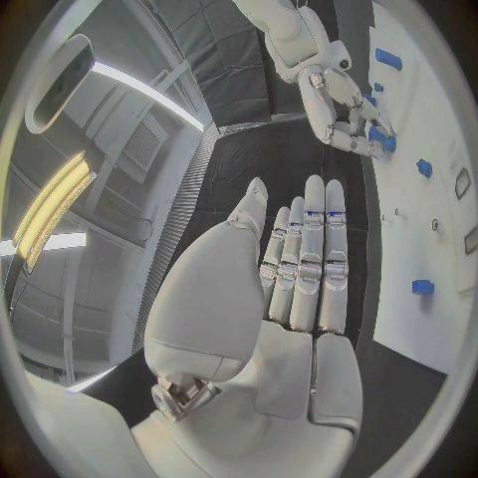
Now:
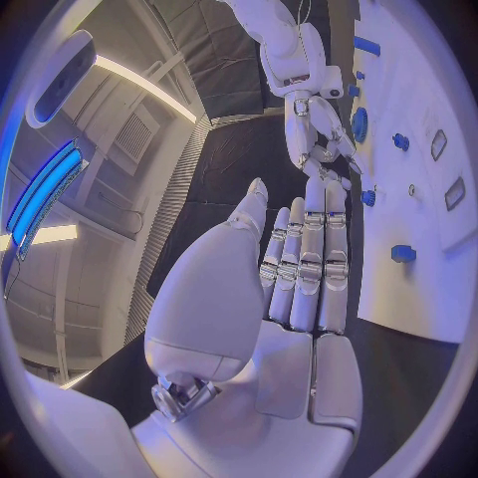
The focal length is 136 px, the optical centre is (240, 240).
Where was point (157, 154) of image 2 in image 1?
[166, 163]
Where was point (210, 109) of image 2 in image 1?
[218, 117]
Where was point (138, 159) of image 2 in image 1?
[147, 168]
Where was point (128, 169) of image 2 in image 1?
[138, 177]
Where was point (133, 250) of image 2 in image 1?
[143, 257]
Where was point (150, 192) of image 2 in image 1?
[159, 200]
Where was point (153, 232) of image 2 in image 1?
[162, 240]
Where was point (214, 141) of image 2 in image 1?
[222, 150]
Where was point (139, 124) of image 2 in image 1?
[148, 133]
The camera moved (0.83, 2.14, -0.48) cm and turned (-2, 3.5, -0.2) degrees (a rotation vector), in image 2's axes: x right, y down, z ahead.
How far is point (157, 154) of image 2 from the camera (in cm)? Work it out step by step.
Match in image 1: (166, 163)
Lens distortion: too large to triangulate
Depth by eye ≈ 170.7 cm
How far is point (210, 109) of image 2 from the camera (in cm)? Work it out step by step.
Match in image 1: (218, 117)
Lens distortion: too large to triangulate
Depth by eye ≈ 114.3 cm
